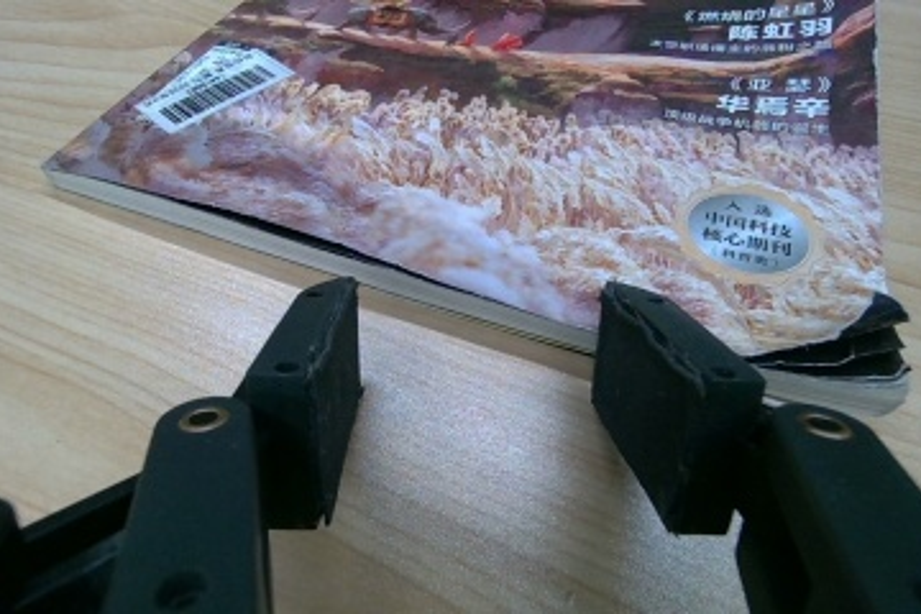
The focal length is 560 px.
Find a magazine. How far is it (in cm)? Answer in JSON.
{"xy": [489, 154], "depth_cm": 13.8}
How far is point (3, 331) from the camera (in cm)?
11.5
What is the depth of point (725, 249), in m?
0.118
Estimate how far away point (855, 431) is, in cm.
6.3
